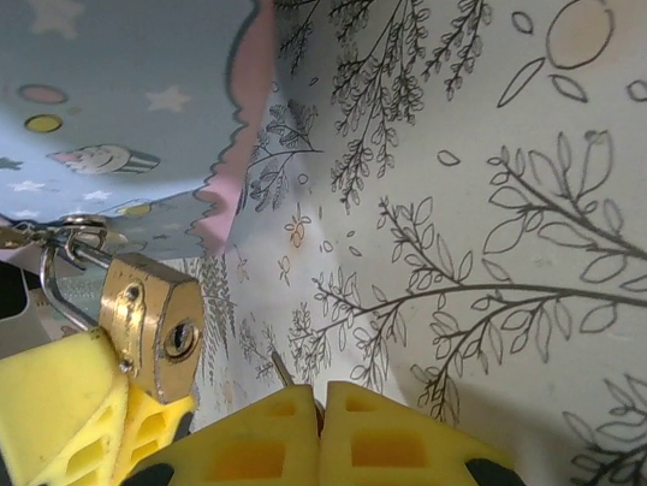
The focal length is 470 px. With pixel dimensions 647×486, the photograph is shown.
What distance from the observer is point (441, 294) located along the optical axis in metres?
0.086

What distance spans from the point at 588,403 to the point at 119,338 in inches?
3.85

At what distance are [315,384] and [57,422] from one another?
67 mm

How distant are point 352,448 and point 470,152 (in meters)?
0.050

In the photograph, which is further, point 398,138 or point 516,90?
point 398,138

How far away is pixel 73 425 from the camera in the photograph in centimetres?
10.9

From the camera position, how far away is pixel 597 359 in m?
0.060

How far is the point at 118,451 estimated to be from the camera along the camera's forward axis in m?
0.127

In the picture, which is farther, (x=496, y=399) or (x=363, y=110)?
(x=363, y=110)

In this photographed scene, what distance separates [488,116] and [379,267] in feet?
0.137

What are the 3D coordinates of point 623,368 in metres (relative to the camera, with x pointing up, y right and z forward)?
(-0.015, 0.036, 0.057)

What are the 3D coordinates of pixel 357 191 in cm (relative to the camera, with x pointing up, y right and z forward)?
(1.2, 0.8, 11.0)

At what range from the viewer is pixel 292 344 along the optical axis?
0.497 ft

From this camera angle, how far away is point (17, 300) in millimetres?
181

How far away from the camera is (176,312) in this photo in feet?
0.347

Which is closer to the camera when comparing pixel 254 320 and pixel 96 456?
pixel 96 456

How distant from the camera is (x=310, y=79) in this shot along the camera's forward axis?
12.8 centimetres

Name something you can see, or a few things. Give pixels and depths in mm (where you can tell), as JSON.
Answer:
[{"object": "pale blue tin", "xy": [79, 73]}, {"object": "key", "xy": [282, 367], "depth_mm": 157}, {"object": "silver shackle", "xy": [61, 264]}, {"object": "keyhole", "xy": [177, 339], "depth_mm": 109}, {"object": "padlock", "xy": [153, 324], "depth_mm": 104}, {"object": "table", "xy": [503, 181], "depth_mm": 72}]
